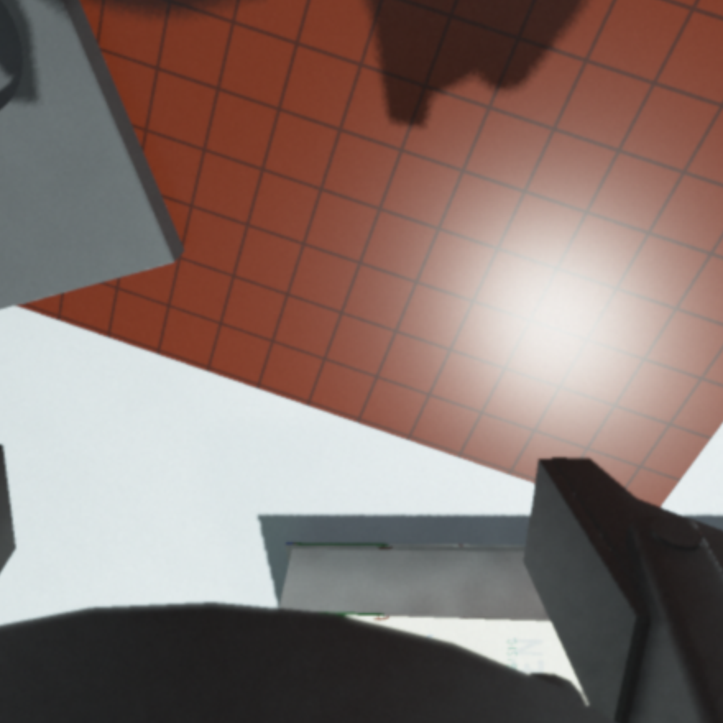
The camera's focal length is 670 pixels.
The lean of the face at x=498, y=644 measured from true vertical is 90 deg.
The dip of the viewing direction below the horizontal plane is 59 deg.
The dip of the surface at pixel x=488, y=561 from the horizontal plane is 90 deg.
